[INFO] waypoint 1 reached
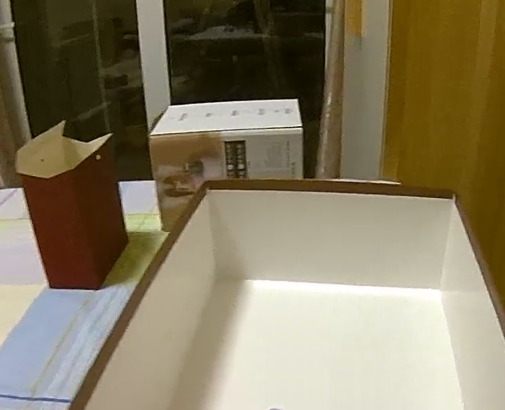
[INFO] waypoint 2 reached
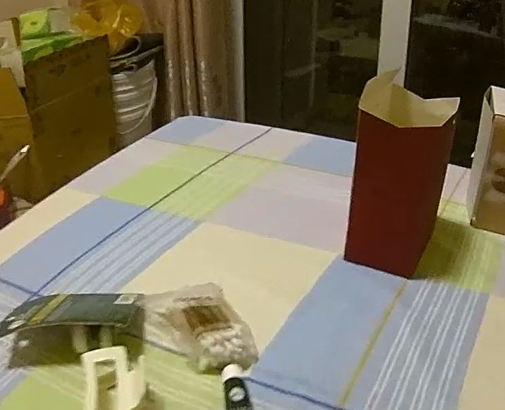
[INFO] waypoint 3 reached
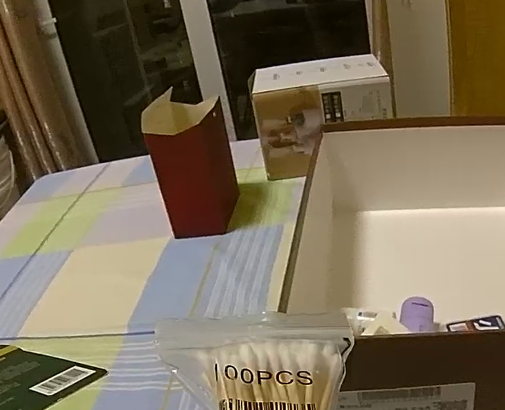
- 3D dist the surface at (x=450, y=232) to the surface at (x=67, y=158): 65.2 in
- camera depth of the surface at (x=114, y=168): 35.4 in
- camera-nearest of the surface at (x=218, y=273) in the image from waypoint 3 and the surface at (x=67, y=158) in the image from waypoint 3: the surface at (x=218, y=273) in the image from waypoint 3
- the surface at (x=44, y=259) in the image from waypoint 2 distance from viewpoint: 18.9 in
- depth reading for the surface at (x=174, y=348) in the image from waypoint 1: 15.7 in
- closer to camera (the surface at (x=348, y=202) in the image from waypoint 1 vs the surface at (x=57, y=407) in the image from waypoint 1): the surface at (x=57, y=407) in the image from waypoint 1
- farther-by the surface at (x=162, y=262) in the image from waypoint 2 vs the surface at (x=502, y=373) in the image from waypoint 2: 5.4 in
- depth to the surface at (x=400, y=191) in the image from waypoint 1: 18.6 in
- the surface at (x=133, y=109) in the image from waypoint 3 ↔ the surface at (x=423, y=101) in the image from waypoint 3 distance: 55.2 in
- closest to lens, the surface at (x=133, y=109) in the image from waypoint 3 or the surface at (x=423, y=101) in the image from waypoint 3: the surface at (x=423, y=101) in the image from waypoint 3
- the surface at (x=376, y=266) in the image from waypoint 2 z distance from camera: 17.6 in
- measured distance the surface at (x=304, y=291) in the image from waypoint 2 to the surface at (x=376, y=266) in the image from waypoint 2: 2.9 in
